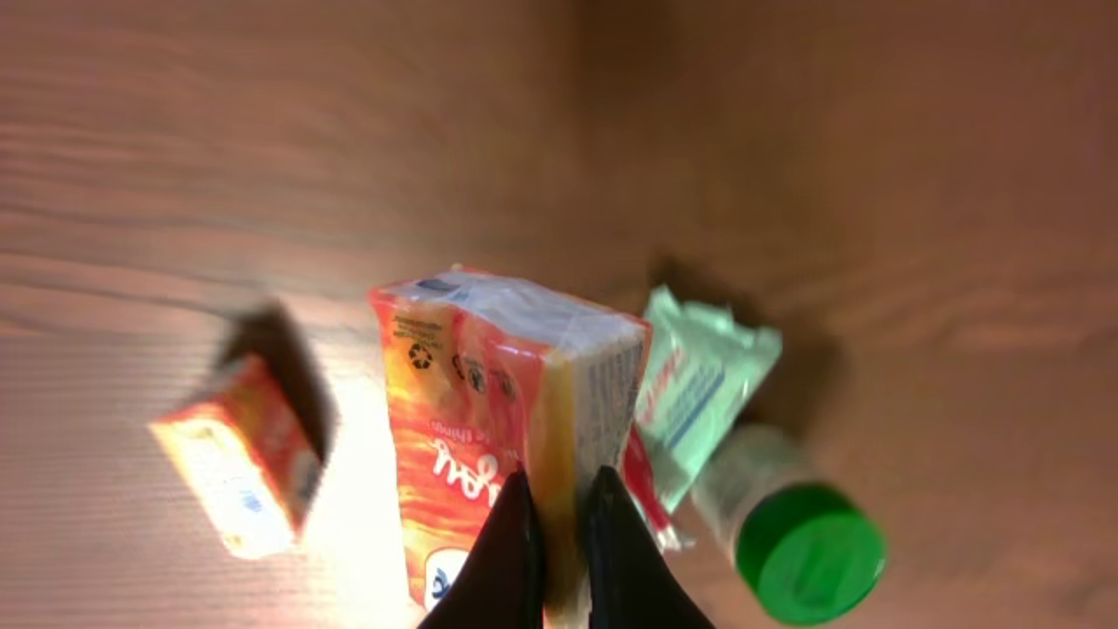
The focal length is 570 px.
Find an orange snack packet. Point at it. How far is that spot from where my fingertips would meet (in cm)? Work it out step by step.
Where the fingertips would meet: at (552, 520), depth ≈ 9.5 cm
Orange snack packet: at (234, 444), depth ≈ 22.9 cm
Ahead = object depth − fingertip depth = 22.9 − 9.5 = 13.4 cm
Right of the fingertips ≈ -13.0 cm
Down from the fingertips ≈ 1.9 cm
Straight-line distance = √(ahead² + right² + down²) = √(13.4² + (-13.0)² + 1.9²) = 18.8 cm
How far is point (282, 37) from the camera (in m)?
0.23
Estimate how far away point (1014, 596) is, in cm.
42.5
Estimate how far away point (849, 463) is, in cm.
35.4
